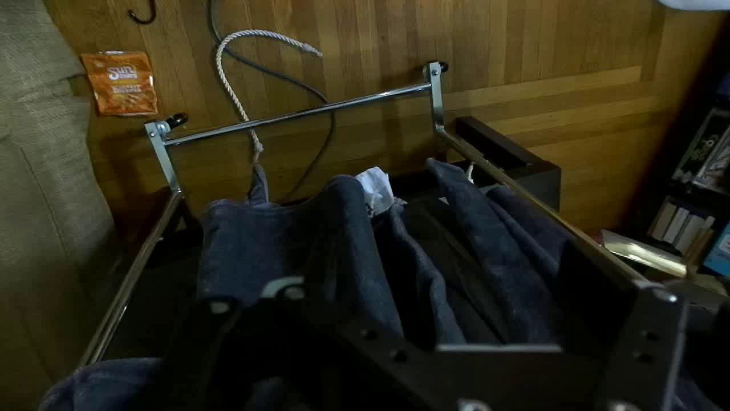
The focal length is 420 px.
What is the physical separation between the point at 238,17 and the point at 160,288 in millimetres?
717

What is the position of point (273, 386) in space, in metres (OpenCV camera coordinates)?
(-0.060, 0.114, 0.266)

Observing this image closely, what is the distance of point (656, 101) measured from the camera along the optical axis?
145.9cm

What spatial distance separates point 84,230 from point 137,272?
0.276 meters

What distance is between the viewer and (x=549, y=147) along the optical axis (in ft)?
4.754

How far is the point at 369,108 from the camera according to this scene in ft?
4.079

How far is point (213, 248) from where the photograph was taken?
17.53 inches

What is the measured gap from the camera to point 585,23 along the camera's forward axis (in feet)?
4.243

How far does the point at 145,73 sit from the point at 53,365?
27.28 inches

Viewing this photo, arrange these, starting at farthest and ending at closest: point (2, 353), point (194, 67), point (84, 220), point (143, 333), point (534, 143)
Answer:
1. point (534, 143)
2. point (194, 67)
3. point (84, 220)
4. point (2, 353)
5. point (143, 333)

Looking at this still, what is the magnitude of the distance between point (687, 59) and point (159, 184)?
173.4 centimetres

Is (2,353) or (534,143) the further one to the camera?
(534,143)

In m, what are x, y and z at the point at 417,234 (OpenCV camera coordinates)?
(0.064, 0.036, 0.542)

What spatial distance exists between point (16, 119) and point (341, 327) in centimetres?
91.6

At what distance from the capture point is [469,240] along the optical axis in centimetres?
52.2

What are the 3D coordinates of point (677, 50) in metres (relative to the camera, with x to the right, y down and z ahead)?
(1.031, -0.518, 1.394)

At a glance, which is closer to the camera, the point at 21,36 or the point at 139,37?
the point at 21,36

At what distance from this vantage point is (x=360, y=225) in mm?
489

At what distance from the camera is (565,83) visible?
136.3cm

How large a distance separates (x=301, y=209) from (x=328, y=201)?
0.124 feet

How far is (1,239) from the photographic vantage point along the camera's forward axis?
27.52 inches

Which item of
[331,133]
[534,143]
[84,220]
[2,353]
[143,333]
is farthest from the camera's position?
[534,143]

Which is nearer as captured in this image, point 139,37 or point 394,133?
point 139,37
